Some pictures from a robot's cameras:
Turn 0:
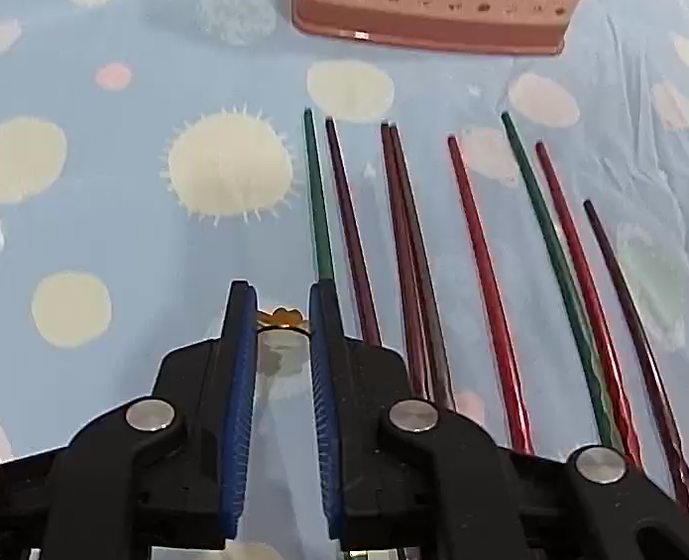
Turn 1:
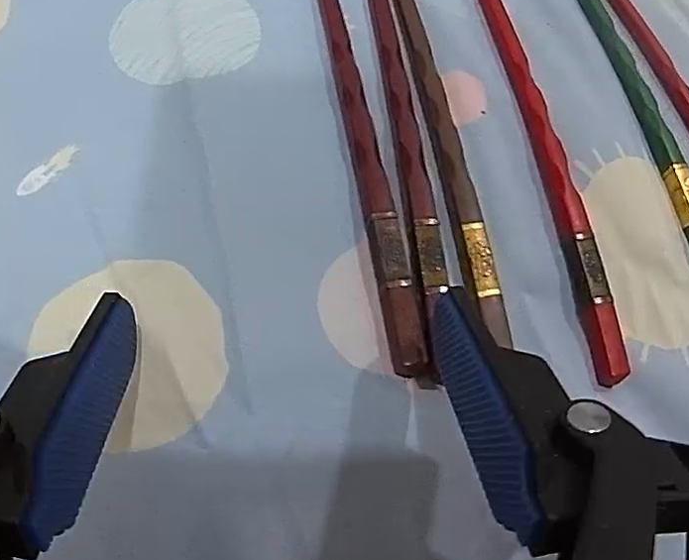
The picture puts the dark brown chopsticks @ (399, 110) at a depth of 0.17 meters.
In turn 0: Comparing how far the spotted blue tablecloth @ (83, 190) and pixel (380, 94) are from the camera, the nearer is the spotted blue tablecloth @ (83, 190).
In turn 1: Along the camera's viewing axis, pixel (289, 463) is 0.13 meters out.
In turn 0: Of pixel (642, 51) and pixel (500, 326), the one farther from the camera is pixel (642, 51).
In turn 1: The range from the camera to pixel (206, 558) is 0.12 meters.
